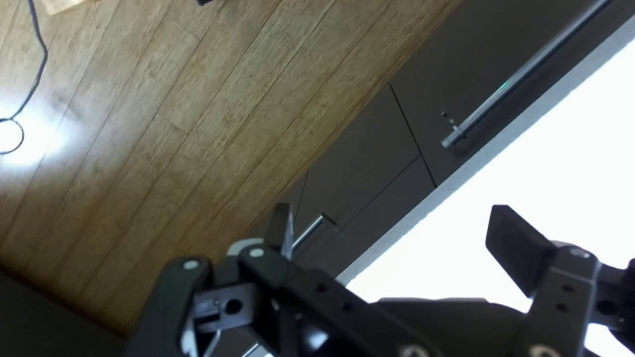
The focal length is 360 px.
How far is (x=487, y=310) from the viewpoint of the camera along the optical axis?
9.3 centimetres

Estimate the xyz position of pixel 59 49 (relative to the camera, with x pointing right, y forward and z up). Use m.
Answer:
(-0.918, 1.283, 0.460)

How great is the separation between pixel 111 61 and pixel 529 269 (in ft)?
4.868

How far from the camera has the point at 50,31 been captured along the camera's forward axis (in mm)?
1257

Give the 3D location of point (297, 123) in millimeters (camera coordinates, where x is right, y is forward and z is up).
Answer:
(-81, 1326, 207)

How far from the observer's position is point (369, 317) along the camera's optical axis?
8.0cm

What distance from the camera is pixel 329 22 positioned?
1.172 m

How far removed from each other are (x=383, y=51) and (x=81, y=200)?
137.8 cm

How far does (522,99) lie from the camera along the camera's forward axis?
16.34 inches

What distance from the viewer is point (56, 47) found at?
4.206 ft

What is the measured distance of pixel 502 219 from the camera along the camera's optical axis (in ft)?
0.487

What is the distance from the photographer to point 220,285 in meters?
0.110

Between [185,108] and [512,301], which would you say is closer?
[512,301]

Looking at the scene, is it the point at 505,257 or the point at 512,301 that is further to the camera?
the point at 512,301

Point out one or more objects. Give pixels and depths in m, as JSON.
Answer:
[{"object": "long handle", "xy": [518, 77], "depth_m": 0.432}, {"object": "short handle", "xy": [308, 233], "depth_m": 0.725}]

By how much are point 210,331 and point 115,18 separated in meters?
1.417

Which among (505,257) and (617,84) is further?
(617,84)

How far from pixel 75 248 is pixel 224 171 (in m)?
0.866
